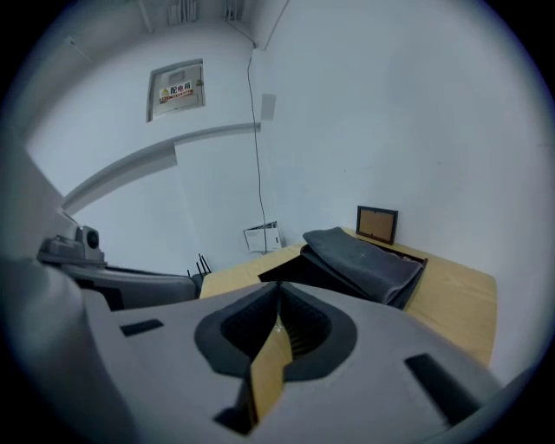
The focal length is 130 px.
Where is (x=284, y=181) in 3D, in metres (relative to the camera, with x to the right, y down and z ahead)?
(0.045, -0.273, 0.931)

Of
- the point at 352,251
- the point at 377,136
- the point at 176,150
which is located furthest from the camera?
the point at 176,150

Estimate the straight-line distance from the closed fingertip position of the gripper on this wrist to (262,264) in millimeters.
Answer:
336

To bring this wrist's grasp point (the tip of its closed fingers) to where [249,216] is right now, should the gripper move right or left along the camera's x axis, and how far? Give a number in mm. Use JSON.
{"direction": "left", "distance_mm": 222}

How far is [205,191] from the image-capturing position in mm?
855

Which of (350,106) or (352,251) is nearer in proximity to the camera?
(352,251)

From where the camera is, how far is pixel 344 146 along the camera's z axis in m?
0.428

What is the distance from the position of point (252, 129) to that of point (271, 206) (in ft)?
2.060

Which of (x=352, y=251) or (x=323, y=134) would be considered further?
(x=323, y=134)

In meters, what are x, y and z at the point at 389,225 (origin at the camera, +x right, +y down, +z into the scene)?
(0.350, 0.022, 0.340)

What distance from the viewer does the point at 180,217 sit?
893 mm

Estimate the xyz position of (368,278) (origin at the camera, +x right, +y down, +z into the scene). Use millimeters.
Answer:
(133, 89, 163)

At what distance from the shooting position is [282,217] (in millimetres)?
1054

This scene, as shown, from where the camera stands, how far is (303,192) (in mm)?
763

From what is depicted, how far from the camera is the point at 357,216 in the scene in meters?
0.454

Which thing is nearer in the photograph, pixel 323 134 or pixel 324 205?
pixel 323 134

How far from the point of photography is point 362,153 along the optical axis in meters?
0.373

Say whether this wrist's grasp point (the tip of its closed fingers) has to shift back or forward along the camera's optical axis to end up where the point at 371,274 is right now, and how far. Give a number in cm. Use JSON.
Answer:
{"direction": "forward", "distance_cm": 6.0}

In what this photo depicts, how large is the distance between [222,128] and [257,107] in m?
0.301

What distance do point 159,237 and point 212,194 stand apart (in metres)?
0.597

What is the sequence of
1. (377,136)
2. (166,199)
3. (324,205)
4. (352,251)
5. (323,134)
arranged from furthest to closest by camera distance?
1. (166,199)
2. (324,205)
3. (323,134)
4. (377,136)
5. (352,251)

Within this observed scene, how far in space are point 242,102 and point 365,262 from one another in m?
1.172

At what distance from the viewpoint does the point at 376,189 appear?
14.52 inches

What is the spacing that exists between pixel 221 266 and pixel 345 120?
1211mm

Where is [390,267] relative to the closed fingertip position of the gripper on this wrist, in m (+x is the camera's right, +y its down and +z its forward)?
(0.193, 0.028, 0.064)

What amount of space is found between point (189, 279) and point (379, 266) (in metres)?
0.262

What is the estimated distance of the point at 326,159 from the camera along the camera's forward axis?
53.4 centimetres
